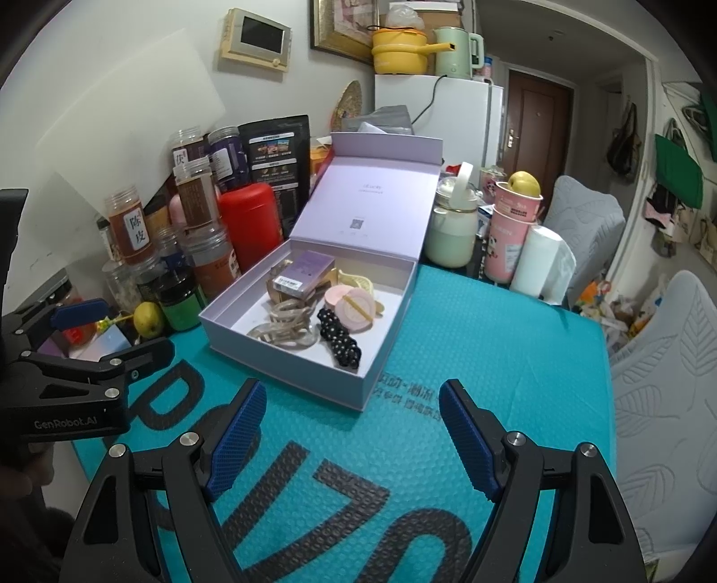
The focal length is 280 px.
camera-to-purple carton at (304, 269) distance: 0.378 m
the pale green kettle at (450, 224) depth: 0.434 m
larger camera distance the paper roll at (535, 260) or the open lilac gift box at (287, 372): The paper roll
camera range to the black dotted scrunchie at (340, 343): 0.316 m
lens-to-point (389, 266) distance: 0.416 m
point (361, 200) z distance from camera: 0.453 m
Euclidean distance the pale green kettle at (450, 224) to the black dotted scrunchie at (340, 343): 0.280 m
